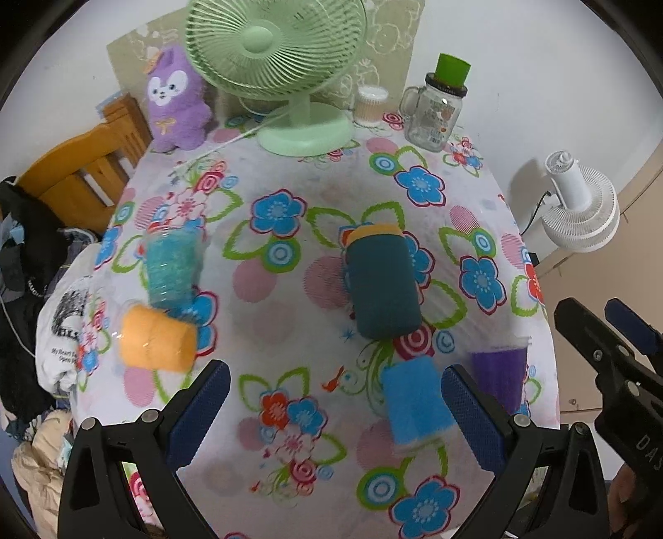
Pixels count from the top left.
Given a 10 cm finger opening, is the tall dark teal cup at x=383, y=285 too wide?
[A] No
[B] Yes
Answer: A
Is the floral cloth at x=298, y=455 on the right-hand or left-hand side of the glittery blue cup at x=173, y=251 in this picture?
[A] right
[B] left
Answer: A
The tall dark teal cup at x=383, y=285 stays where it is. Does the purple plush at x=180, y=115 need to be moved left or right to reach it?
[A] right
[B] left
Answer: A
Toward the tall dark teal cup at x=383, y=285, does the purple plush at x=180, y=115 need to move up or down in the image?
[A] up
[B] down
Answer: B
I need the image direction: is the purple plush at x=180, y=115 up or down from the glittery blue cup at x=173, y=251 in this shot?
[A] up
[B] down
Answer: A
